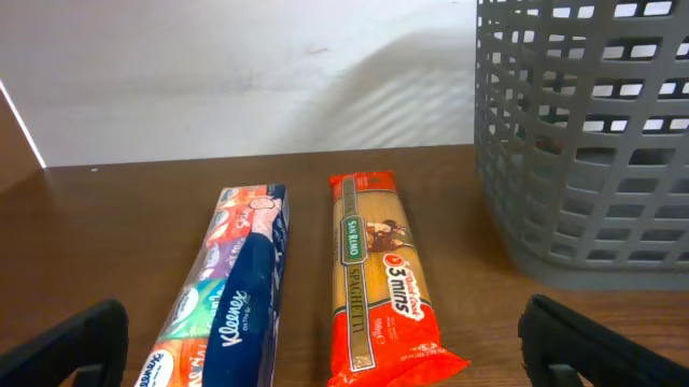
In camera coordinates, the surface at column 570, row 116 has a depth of 8.7 inches.
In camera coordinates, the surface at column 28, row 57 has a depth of 21.0 inches.
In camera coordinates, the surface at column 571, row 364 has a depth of 3.0 inches.
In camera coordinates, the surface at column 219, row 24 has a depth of 20.3 inches.
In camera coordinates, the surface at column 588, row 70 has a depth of 7.9 inches.
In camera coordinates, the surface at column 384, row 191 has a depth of 17.0 inches.
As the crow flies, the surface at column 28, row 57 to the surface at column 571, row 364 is 29.5 inches.
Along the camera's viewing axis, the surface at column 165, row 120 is 23.0 inches out.
